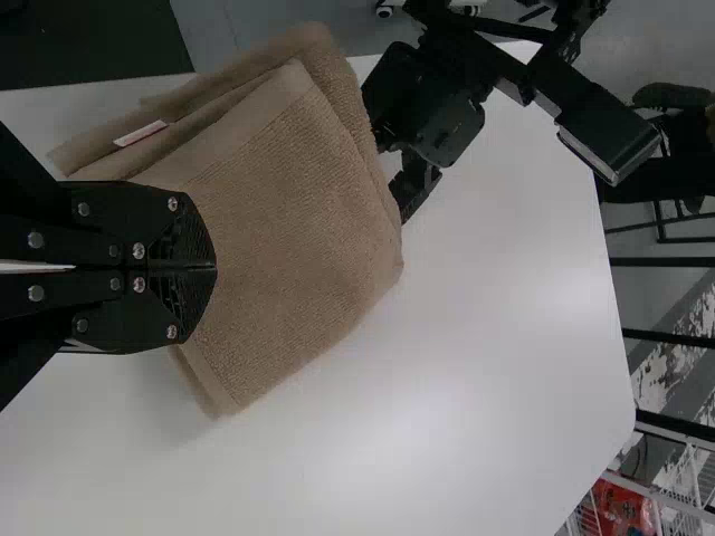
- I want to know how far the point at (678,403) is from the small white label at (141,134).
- roughly 350.4 cm
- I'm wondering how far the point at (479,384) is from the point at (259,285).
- roughly 29.9 cm
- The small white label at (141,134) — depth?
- roughly 25.9 cm
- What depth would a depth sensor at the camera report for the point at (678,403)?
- roughly 282.3 cm
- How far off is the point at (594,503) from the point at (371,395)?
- roughly 127.2 cm
